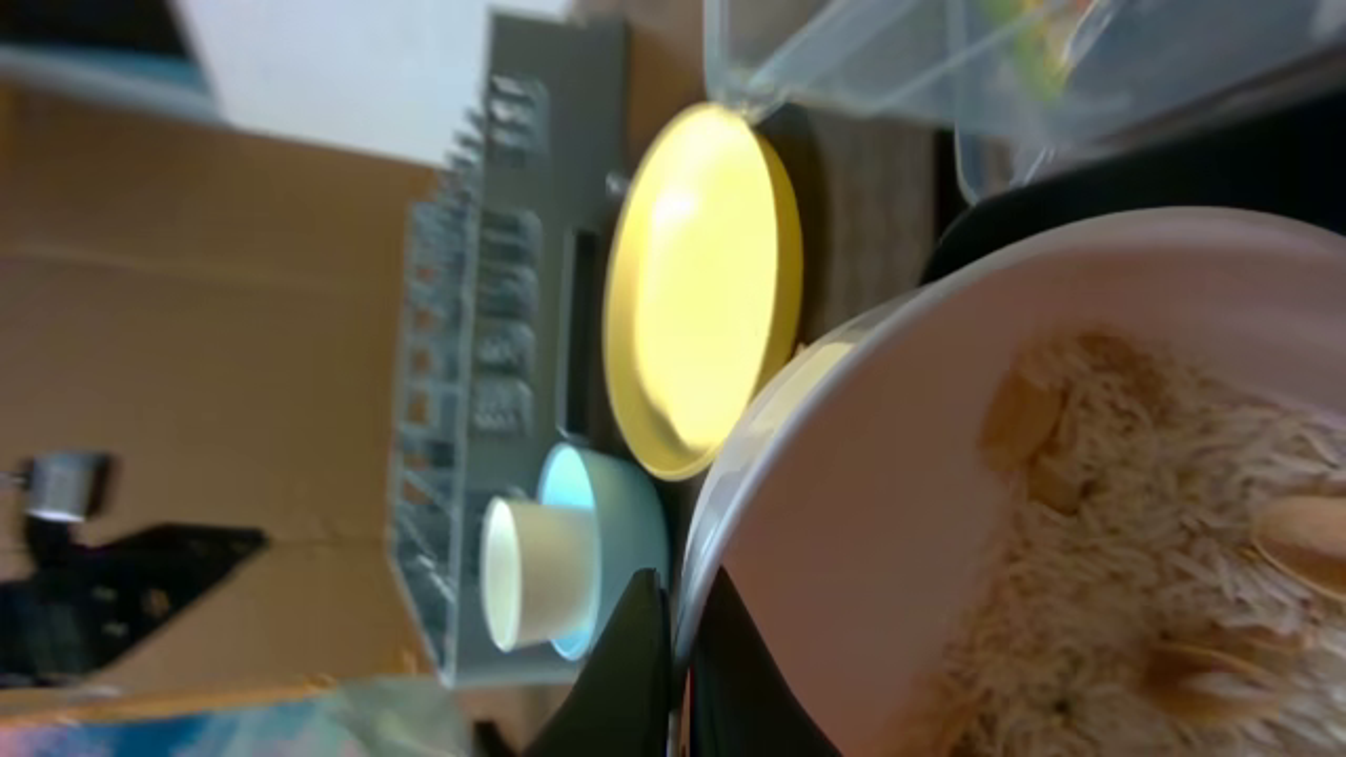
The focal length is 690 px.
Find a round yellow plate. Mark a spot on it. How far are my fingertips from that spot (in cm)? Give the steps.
Where the fingertips would meet: pixel (665, 626), depth ≈ 9.5 cm
Round yellow plate: pixel (707, 259), depth ≈ 35.6 cm
Forward = object depth - fingertip depth = 35.6 - 9.5 = 26.1 cm
Right of the fingertips ≈ 2.2 cm
Down from the fingertips ≈ -9.5 cm
Straight-line distance = √(forward² + right² + down²) = √(26.1² + 2.2² + (-9.5)²) = 27.9 cm
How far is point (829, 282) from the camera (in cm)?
27.1
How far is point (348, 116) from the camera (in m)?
0.93
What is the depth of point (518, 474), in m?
0.46
